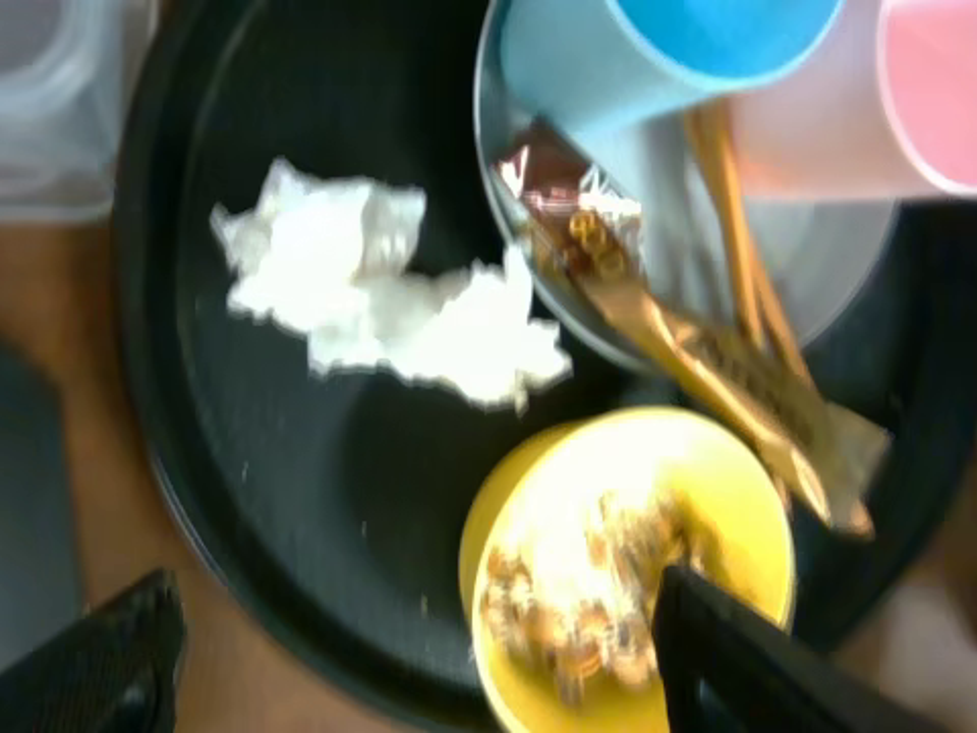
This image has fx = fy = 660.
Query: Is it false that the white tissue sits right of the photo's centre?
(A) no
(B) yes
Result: B
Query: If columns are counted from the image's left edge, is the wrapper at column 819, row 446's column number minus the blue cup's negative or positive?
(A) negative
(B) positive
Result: B
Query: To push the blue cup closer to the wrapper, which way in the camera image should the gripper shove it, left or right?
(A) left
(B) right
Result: B
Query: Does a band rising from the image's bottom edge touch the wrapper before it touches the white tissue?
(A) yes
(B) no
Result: A
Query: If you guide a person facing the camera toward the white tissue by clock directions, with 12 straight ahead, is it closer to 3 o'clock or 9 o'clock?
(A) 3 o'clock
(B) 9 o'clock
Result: A
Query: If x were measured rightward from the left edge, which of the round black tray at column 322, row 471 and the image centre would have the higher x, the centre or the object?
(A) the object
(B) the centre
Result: B
